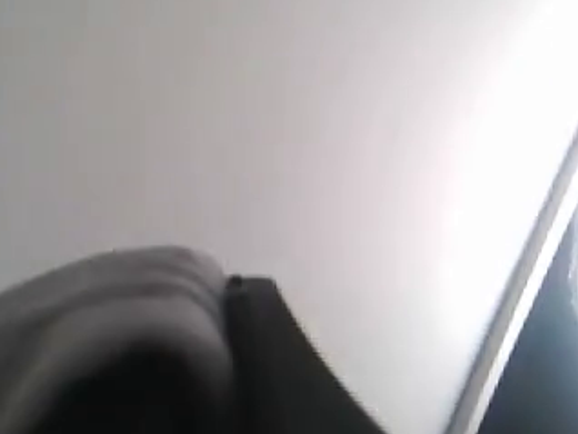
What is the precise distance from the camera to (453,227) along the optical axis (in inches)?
48.45

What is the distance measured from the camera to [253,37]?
0.79 metres

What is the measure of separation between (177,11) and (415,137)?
1.413ft

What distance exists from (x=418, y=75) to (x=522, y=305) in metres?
0.49

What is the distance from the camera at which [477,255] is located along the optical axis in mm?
1311

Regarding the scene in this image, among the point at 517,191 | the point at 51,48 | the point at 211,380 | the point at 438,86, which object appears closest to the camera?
the point at 211,380

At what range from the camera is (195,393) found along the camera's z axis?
0.09 m

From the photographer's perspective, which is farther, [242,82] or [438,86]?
[438,86]

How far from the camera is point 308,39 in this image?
2.785ft

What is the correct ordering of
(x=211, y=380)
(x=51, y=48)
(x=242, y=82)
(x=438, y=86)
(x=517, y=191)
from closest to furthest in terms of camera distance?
1. (x=211, y=380)
2. (x=51, y=48)
3. (x=242, y=82)
4. (x=438, y=86)
5. (x=517, y=191)

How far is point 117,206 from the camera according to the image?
74.1cm

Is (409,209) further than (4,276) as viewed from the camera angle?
Yes

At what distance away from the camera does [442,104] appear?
3.533 feet

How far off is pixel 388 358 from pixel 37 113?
0.69 metres

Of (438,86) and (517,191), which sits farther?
(517,191)

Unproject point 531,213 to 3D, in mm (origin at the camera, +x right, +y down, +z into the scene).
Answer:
(356, -9, 1381)

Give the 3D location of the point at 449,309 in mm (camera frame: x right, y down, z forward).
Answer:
(221, 126, 1306)

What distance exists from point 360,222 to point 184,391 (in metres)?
0.96

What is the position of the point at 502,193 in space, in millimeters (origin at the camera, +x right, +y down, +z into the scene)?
(296, -36, 1296)

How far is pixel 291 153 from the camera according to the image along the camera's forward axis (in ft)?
2.95

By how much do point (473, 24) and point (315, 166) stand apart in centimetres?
28.1

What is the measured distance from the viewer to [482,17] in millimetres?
1064

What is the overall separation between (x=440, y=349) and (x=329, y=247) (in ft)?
1.26
